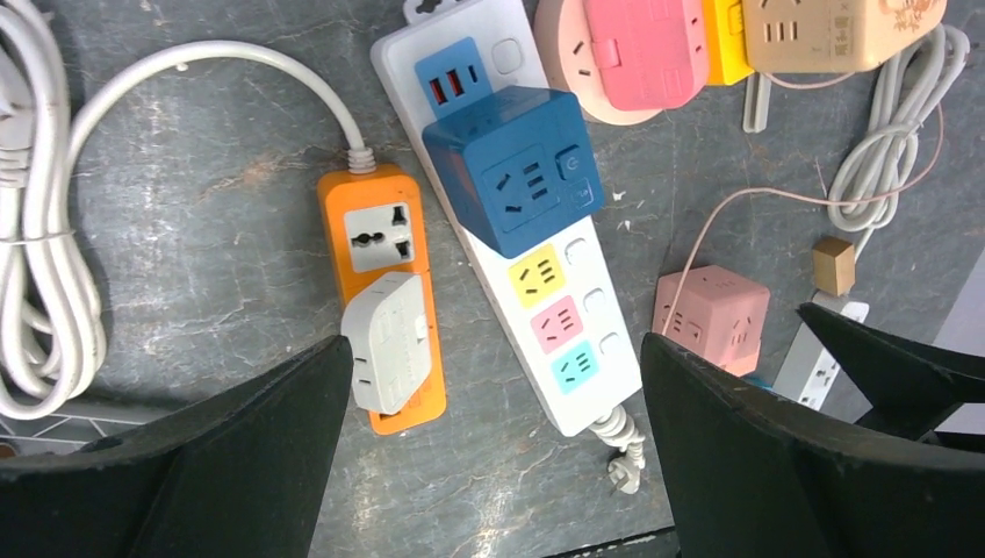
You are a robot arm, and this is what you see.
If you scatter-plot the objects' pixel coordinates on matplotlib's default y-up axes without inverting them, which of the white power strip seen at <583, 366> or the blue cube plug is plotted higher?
the white power strip
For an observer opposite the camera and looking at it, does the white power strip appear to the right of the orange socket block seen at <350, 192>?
no
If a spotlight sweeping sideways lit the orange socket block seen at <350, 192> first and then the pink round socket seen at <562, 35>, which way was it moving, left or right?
right
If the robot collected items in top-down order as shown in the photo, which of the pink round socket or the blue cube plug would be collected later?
the blue cube plug
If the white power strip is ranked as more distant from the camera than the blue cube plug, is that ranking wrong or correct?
correct
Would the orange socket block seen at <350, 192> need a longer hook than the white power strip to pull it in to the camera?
no
